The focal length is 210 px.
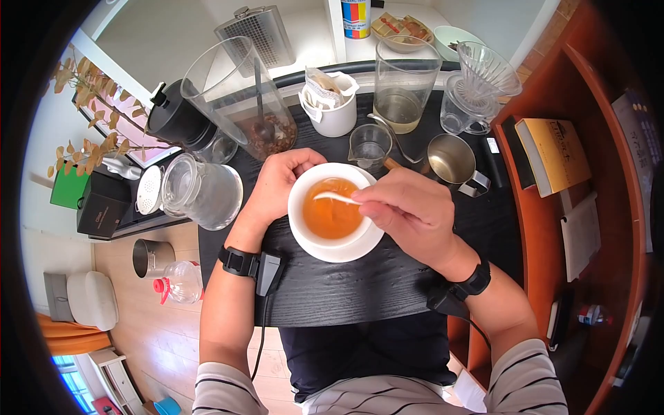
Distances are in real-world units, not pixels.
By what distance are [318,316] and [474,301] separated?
0.232 metres

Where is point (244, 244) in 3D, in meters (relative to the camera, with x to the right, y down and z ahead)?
(-0.139, 0.041, 0.270)

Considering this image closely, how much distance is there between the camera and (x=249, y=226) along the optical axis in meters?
0.271

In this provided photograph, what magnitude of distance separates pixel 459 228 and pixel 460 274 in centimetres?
10.2

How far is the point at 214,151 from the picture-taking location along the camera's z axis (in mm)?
356

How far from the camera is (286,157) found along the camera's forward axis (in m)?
0.269

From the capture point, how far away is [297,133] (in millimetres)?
349

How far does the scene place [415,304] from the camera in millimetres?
292

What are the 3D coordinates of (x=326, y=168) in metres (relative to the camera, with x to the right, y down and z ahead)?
(-0.022, -0.055, 0.250)

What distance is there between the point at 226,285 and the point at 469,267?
12.87 inches

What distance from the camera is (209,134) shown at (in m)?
0.272

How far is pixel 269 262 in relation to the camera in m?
0.277

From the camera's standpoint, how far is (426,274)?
0.302m

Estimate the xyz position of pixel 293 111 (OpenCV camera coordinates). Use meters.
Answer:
(-0.096, -0.196, 0.361)

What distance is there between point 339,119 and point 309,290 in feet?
0.867

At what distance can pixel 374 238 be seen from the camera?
29.1 cm

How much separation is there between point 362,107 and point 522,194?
0.420m
